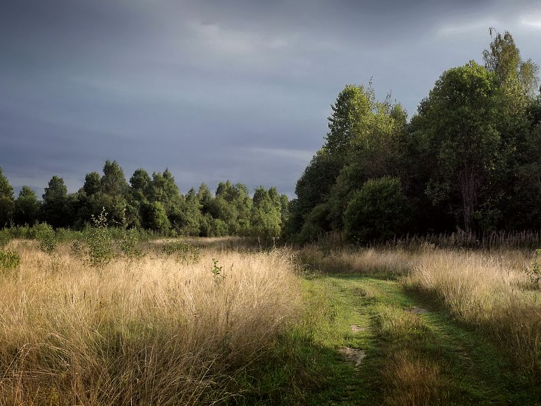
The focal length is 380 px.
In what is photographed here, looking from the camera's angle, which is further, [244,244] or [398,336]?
[244,244]

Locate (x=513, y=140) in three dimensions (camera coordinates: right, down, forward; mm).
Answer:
(13969, -3583, 21871)

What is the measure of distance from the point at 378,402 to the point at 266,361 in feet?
4.80

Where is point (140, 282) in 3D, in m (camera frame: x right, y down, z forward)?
(-2.31, 1.41, 6.63)

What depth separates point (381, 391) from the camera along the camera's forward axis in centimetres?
414

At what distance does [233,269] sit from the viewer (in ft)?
28.8

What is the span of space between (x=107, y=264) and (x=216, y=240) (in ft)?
95.6

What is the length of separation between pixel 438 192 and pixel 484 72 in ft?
23.9

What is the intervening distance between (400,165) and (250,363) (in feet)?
81.8

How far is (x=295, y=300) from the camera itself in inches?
310

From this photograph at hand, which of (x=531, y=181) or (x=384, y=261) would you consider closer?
(x=384, y=261)

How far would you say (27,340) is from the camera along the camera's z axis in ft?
13.9

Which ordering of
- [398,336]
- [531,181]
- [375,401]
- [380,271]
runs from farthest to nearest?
[531,181], [380,271], [398,336], [375,401]

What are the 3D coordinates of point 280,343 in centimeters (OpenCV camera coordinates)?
(14, 202, 539)

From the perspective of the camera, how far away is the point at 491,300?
729 centimetres

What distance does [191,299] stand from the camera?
556 cm

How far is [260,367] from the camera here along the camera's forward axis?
15.1 ft

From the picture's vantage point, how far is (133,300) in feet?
19.0

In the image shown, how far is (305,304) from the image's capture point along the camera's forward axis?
8.13 m

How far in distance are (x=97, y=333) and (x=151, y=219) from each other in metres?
41.5

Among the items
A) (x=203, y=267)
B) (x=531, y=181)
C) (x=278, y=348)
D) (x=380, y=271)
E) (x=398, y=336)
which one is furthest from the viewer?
(x=531, y=181)

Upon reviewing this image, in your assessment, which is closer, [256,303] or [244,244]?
[256,303]

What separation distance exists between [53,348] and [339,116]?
36.0 metres
